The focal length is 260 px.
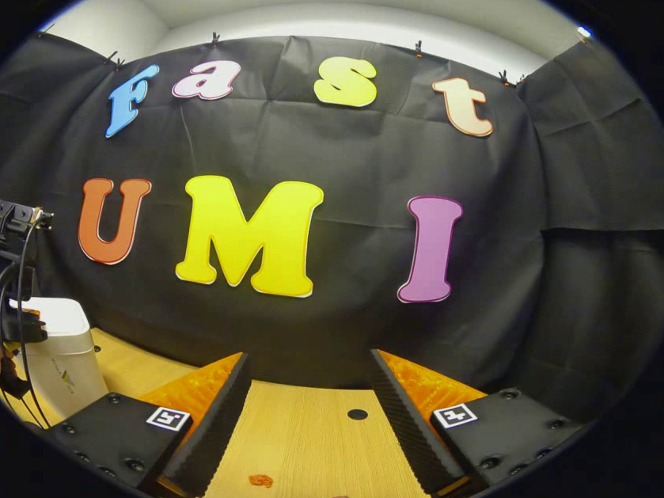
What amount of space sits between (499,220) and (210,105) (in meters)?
0.899

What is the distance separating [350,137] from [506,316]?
70.7 centimetres

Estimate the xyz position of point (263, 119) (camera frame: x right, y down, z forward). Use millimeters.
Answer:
(-175, -389, 572)

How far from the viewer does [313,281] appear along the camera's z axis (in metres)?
0.561

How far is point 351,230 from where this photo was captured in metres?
0.561

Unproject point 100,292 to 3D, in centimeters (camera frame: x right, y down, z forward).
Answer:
(-70.3, 16.1, 52.1)

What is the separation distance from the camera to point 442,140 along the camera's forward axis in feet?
1.949

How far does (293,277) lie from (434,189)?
1.363ft

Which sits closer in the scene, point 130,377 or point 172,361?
point 130,377

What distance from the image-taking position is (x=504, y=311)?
1.903 feet

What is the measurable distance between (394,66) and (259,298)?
896 mm

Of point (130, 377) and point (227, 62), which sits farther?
point (227, 62)

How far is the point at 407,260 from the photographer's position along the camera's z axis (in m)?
0.565

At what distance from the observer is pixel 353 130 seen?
0.585 meters

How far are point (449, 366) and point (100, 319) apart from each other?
1133 mm

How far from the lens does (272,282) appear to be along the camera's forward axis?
555 mm

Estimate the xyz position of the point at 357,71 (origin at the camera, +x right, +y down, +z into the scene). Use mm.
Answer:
(95, -616, 595)

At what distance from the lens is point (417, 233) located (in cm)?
56.4

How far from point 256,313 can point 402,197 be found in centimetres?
46.3

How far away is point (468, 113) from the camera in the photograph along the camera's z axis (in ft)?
2.015
